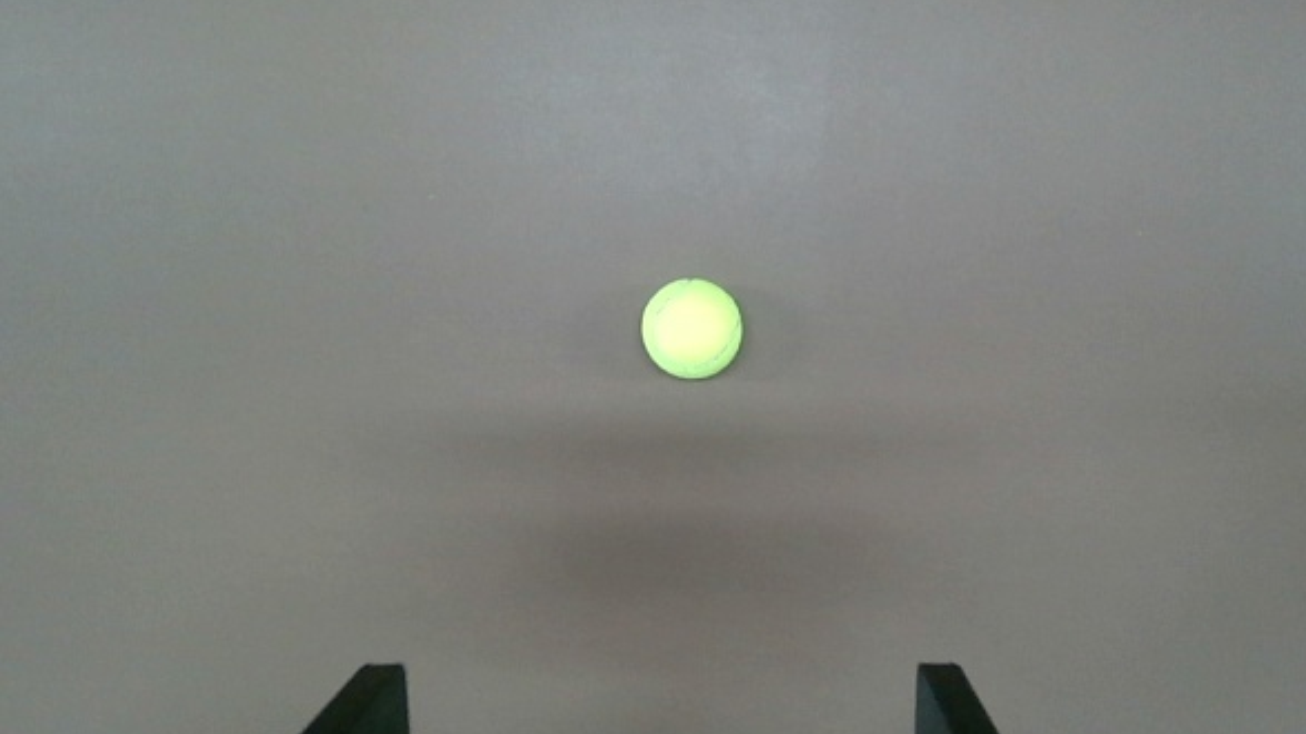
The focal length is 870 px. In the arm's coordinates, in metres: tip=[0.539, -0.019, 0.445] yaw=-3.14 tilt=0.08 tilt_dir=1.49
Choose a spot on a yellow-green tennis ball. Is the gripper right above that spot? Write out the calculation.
Yellow-green tennis ball: pixel (690, 319)
Going straight down, the gripper lands at: (707, 344)
Offset right in the image ≈ -0.010 m
Offset up in the image ≈ 0.017 m
Image right, in the arm's axes = (cos(yaw), sin(yaw)) = (cos(-3.14), sin(-3.14)) = (-1.000, -0.002)
Image up, in the arm's axes = (-sin(yaw), cos(yaw)) = (0.002, -1.000)
Move = offset right · image right + offset up · image up = -0.010 · (-1.000, -0.002) + 0.017 · (0.002, -1.000) = (0.010, -0.017) m
New position = tip + move = (0.539, -0.019) + (0.010, -0.017) = (0.549, -0.036) m
Distance to move = √(0.010² + (-0.017)²) = 0.01972 m
Lined up (within 0.02 m)? 0.01972 < 0.02, so yes
